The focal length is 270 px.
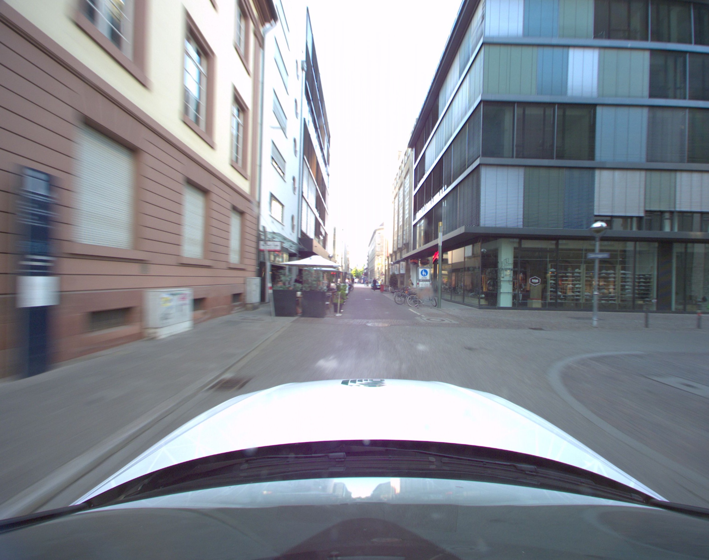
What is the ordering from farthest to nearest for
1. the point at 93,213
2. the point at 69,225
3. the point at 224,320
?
the point at 224,320 > the point at 93,213 > the point at 69,225

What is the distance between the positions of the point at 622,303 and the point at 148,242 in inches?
804

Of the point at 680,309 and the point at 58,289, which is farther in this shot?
the point at 680,309

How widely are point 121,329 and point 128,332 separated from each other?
0.14 meters

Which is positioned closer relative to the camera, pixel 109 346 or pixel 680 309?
pixel 109 346

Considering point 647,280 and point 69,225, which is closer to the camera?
point 69,225

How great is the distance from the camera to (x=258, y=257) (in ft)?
40.8

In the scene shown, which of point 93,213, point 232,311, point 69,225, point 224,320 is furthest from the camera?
point 232,311

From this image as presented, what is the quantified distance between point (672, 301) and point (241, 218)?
22.5 meters

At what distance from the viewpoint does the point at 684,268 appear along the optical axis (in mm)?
15764

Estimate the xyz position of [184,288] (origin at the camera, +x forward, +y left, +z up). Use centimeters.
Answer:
(718, 474, -28)

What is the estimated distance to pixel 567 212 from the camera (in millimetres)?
13813

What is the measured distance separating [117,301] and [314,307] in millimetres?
5777

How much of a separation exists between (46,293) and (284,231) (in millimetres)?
13879

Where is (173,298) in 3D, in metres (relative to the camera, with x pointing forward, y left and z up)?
(6.37, 4.46, -0.47)

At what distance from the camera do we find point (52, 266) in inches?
152

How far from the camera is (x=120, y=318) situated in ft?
18.1

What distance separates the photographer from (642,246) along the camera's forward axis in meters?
14.3

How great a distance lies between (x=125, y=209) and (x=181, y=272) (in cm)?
199

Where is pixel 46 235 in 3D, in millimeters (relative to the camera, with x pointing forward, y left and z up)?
(3774, 4445, 601)

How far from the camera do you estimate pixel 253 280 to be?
11.3m

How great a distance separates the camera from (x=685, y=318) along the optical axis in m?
12.1

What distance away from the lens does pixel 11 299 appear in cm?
361
